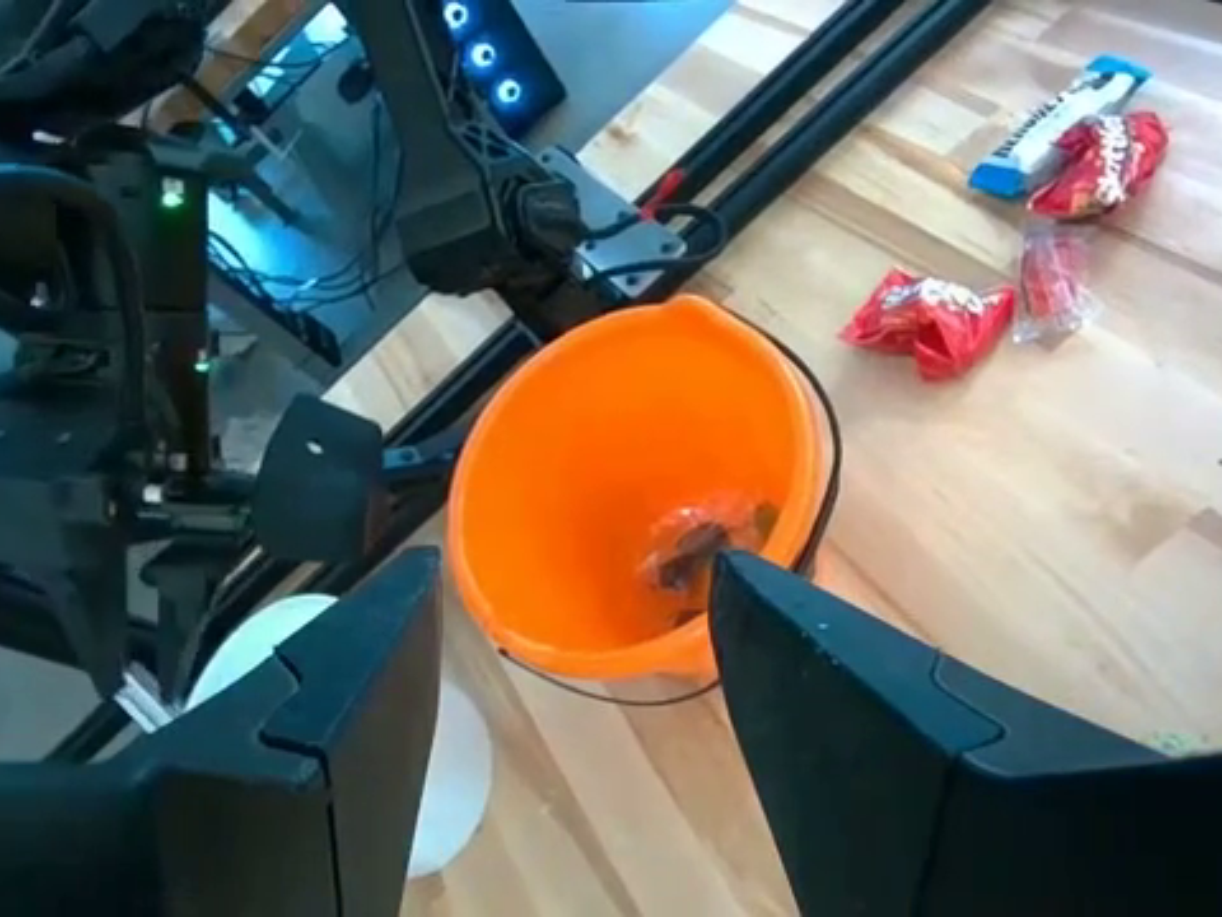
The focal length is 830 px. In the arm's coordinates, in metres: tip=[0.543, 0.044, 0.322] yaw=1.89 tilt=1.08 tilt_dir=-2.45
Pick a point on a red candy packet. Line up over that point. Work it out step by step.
Red candy packet: at (927, 319)
Spot straight below the gripper: (1000, 877)
Error right in the image ≈ 0.046 m, after correcting for the viewing angle (in raw pixels, the point is left of the landing spot)
Error up in the image ≈ 0.245 m
Image right, in the arm's axes = (cos(yaw), sin(yaw)) = (cos(1.89), sin(1.89)) = (-0.314, 0.949)
Image up, in the arm's axes = (-sin(yaw), cos(yaw)) = (-0.949, -0.314)
Move = error right * image right + error up * image up = 0.046 * (-0.314, 0.949) + 0.245 * (-0.949, -0.314) = (-0.247, -0.033) m
Goal = tip + move = (0.543, 0.044) + (-0.247, -0.033) = (0.296, 0.011) m
Distance to move = sqrt((-0.247)^2 + (-0.033)^2) = 0.249 m
Already lined up (within 0.02 m)? 0.249 >= 0.02, so no
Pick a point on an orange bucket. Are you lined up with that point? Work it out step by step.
Orange bucket: at (658, 416)
Spot straight below the gripper: (1000, 877)
Error right in the image ≈ -0.081 m
Error up in the image ≈ 0.204 m
Image right, in the arm's axes = (cos(yaw), sin(yaw)) = (cos(1.89), sin(1.89)) = (-0.314, 0.949)
Image up, in the arm's axes = (-sin(yaw), cos(yaw)) = (-0.949, -0.314)
Move = error right * image right + error up * image up = -0.081 * (-0.314, 0.949) + 0.204 * (-0.949, -0.314) = (-0.168, -0.141) m
Goal = tip + move = (0.543, 0.044) + (-0.168, -0.141) = (0.375, -0.097) m
Distance to move = sqrt((-0.168)^2 + (-0.141)^2) = 0.219 m
Lined up (within 0.02 m)? 0.219 >= 0.02, so no
